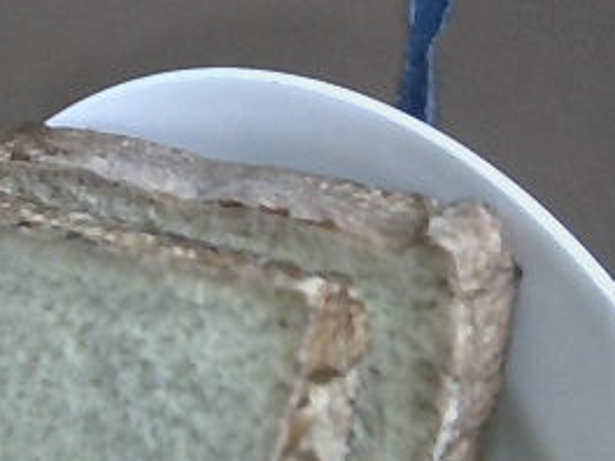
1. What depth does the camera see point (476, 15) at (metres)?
approx. 0.213 metres
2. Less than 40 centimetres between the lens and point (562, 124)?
yep
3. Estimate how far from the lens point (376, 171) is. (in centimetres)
approx. 18.8 centimetres
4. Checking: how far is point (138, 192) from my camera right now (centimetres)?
approx. 19.6 centimetres
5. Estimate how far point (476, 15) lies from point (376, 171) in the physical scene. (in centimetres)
approx. 4.6 centimetres
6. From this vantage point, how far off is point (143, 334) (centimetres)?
approx. 16.6 centimetres
